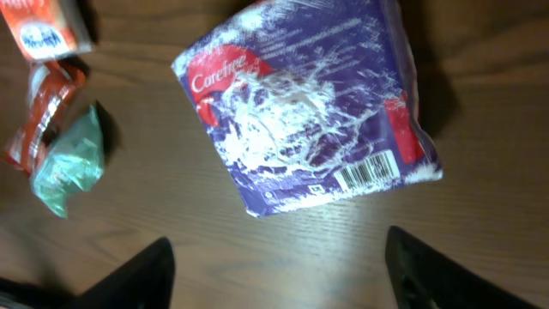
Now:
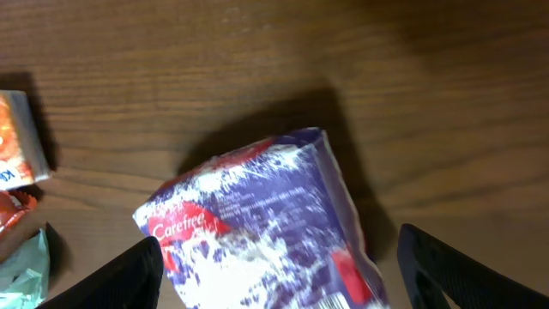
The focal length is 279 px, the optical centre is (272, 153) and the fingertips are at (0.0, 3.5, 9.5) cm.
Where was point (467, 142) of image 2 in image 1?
out of view
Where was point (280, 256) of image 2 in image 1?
[327, 102]
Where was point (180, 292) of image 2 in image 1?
[220, 150]
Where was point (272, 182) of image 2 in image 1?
[323, 13]
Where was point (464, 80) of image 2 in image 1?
out of view
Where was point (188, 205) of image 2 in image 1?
[228, 48]
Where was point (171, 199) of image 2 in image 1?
[210, 44]
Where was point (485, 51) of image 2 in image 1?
out of view
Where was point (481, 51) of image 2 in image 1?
out of view
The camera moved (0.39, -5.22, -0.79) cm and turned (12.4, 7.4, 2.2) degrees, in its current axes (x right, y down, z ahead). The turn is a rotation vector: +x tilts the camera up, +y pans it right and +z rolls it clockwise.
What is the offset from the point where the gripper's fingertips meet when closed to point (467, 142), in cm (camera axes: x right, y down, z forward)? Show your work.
In image 1: out of view, so can't triangulate
Depth by eye ≈ 18.1 cm
Right of the camera ≈ 12.8 cm
Down from the camera ≈ -0.7 cm
From the fingertips = (right, down, depth) - fingertips = (12.8, -0.7, 18.1) - (0.0, 3.5, 9.5) = (12.8, -4.2, 8.6) cm
Between the fingers? no
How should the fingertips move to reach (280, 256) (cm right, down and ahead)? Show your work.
In image 1: (327, 102)
Lens distortion: small
Corrected for the turn = (327, 102) rotated by (-12.4, -7.4, -2.2) degrees = (289, 162)
Parallax in y = 162 - 256 = -94 px
Pixels from centre = 162 - 153 = 9 px
Depth = (focal length × move down - pixels from centre × move ahead) / parallax = (279 × (-5.22) - 9 × (-0.79)) / (-94) = (-1456.38 - (-7.11)) / (-94) = -1449.27 / (-94) = 15.4 cm
Right of the camera = (x - centre x) × depth / focal length = (280 - 272) × 15.4 / 279 = 0.4 cm
Down from the camera = (y - centre y) × depth / focal length = (256 - 153) × 15.4 / 279 = 5.7 cm
From the fingertips = (right, down, depth) - fingertips = (0.4, 5.7, 15.4) - (0.0, 3.5, 9.5) = (0.4, 2.2, 5.9) cm
Between the fingers? no
